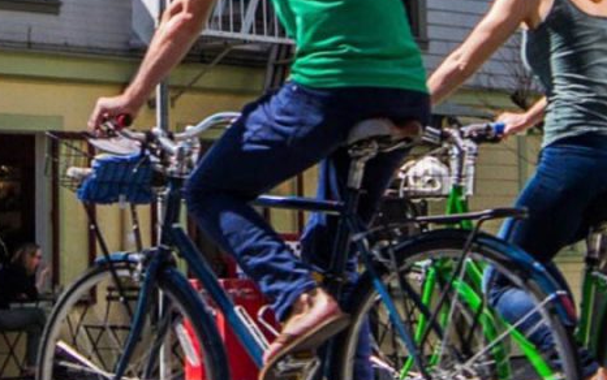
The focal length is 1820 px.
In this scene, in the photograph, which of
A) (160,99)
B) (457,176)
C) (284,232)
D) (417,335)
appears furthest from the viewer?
(160,99)

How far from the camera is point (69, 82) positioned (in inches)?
799

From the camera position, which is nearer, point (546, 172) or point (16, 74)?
point (546, 172)

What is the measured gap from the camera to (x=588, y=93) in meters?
5.86

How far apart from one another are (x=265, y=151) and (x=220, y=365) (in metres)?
0.64

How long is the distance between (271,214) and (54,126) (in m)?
14.2

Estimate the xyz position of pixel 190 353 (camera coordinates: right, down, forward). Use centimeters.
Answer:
(-34, 49, 549)

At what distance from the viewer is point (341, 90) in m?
5.18

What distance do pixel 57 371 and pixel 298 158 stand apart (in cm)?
116

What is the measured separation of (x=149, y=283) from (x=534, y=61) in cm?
149

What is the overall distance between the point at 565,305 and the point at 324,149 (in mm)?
825

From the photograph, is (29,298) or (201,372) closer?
(201,372)

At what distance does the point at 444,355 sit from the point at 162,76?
116cm

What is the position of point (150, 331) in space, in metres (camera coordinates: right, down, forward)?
(-0.47, 0.44, 5.62)

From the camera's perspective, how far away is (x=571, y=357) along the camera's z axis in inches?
189

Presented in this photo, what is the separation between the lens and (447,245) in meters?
5.06

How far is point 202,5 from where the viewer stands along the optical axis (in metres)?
5.33

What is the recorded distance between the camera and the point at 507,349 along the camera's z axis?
16.6 feet

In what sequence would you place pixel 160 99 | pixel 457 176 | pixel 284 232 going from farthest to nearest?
pixel 160 99 → pixel 284 232 → pixel 457 176

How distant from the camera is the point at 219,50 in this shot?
21.4m

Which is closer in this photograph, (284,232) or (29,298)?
(284,232)

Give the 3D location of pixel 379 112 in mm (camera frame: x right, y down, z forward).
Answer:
(217, -222, 5217)

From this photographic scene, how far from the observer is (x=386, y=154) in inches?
211
